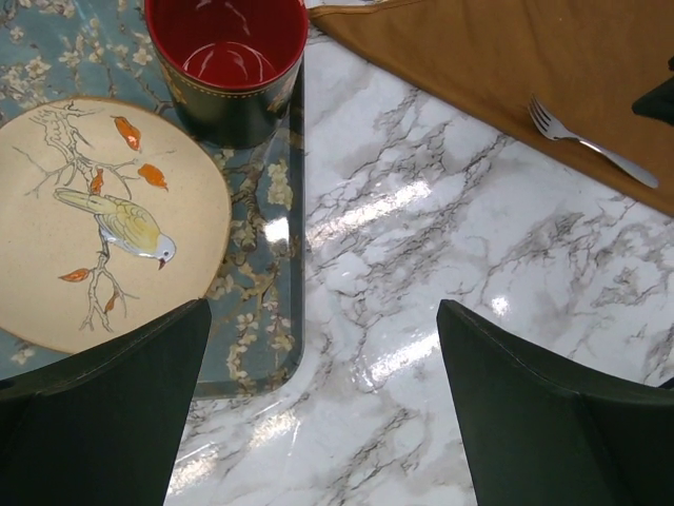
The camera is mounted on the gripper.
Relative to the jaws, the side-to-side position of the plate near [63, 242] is 21.5 centimeters left.
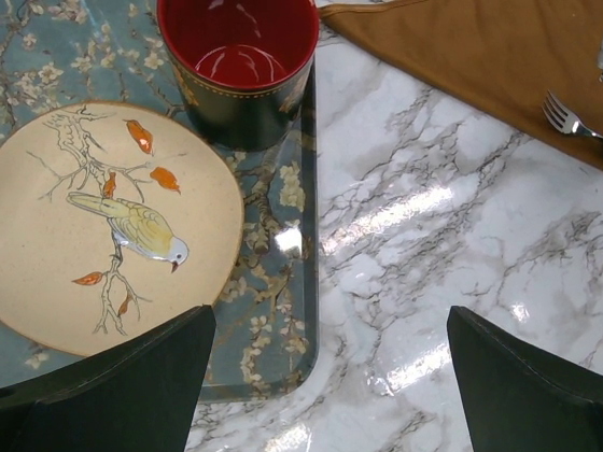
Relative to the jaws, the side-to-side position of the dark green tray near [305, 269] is 3.1 centimeters left.
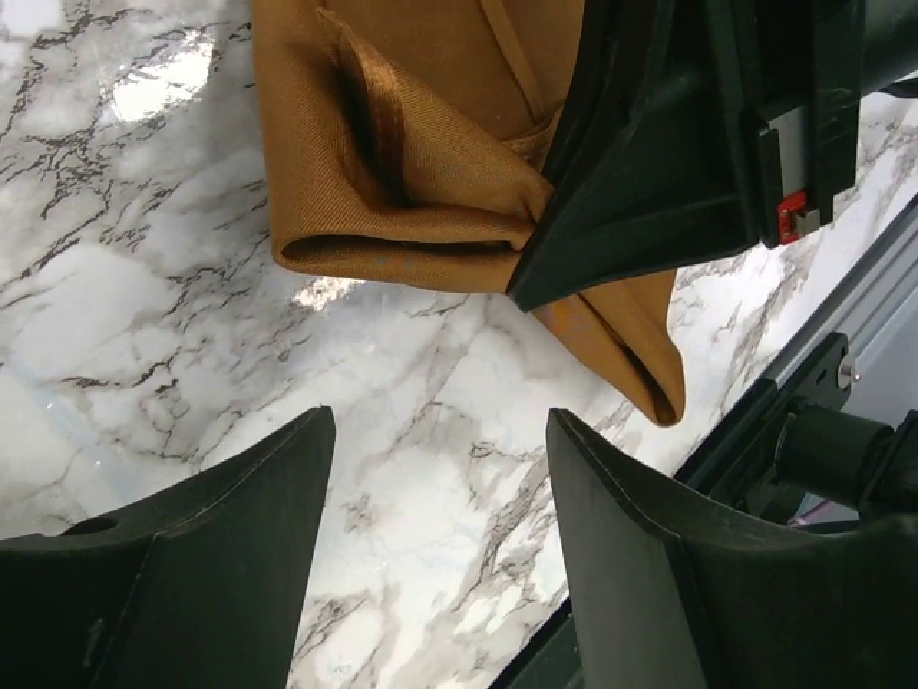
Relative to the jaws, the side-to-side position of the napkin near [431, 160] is 0.2 centimeters left.
